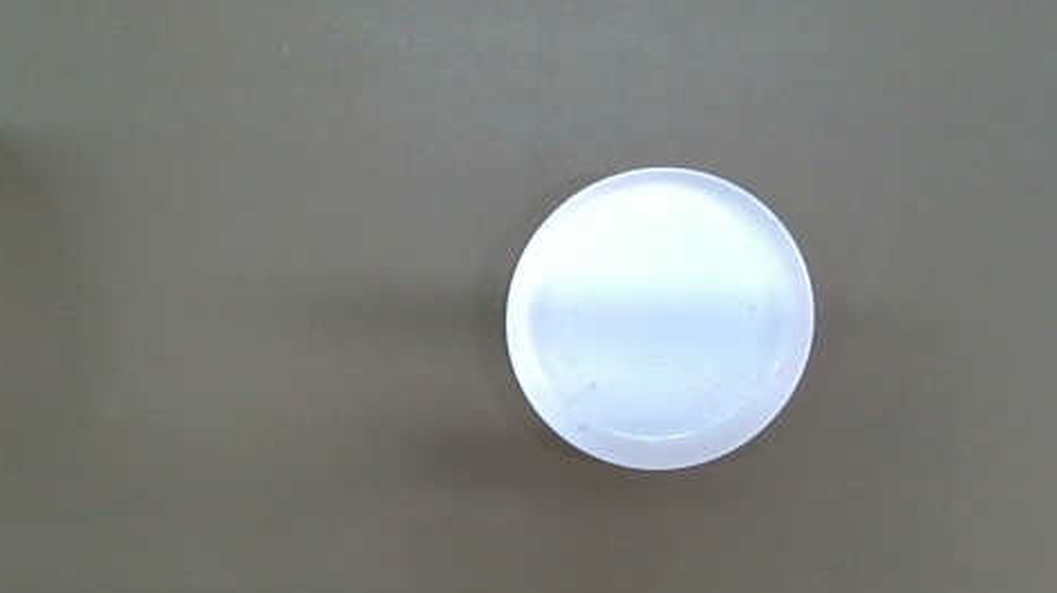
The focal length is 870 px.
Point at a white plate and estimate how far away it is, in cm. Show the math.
Pixel: (659, 298)
Edges: (552, 426), (767, 211)
Size in pixels = √((767 - 552)² + (426 - 211)²) = 304 px
Real size ≈ 18.5 cm
Distance = focal length × real size / size in pixels = 870 × 18.5 / 304 = 52.9 cm
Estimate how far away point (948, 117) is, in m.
0.51
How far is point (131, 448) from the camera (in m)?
0.55
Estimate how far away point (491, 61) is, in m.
0.51
